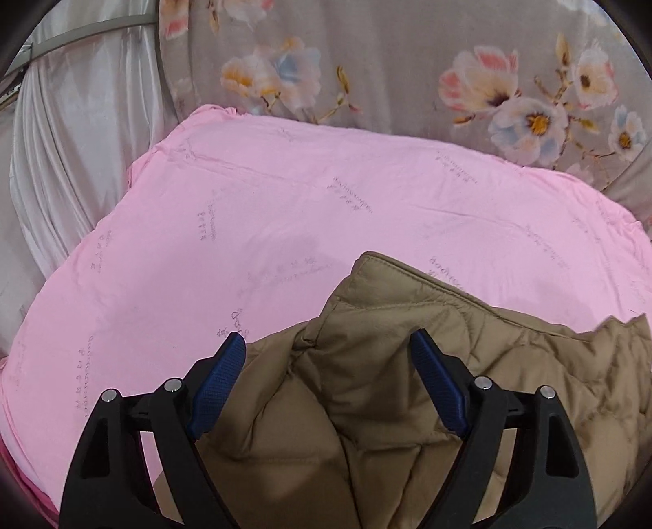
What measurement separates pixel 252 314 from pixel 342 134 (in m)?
0.448

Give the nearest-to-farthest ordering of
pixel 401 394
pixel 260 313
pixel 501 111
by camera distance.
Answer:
pixel 401 394
pixel 260 313
pixel 501 111

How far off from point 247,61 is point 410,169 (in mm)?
474

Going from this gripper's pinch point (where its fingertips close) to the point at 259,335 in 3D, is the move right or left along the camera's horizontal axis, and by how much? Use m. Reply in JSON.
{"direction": "left", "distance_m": 0.061}

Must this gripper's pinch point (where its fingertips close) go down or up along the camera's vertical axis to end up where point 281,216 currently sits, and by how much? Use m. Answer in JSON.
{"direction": "up", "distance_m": 0.099}

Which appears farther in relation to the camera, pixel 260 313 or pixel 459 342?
pixel 260 313

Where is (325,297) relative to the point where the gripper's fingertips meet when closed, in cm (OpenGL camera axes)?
(0.0, 0.0, -12.0)

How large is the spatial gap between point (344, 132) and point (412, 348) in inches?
20.97

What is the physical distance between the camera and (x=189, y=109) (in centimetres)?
53.3

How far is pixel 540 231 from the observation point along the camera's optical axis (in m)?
0.311

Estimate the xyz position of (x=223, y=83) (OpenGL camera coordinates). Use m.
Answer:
(-0.278, 0.486, -0.506)

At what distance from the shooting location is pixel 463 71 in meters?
0.339

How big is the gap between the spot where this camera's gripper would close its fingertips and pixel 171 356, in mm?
173

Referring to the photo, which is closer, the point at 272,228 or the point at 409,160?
the point at 272,228

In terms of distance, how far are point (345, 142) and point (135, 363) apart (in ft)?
1.699

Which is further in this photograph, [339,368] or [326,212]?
[326,212]

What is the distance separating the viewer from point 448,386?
7.1cm

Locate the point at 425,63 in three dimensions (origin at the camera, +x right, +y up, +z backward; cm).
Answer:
(20.1, 40.4, -35.7)

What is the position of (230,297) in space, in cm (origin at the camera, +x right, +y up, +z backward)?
(-10.0, -3.7, -24.8)

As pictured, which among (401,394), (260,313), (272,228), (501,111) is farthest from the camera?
(501,111)

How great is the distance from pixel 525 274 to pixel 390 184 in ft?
0.846

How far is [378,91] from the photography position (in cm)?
44.8

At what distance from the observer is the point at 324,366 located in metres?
0.125

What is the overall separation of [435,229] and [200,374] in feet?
1.082

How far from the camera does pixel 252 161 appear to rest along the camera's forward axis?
1.373 feet

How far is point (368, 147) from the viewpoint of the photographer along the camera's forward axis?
467mm

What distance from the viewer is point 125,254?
29.5 cm
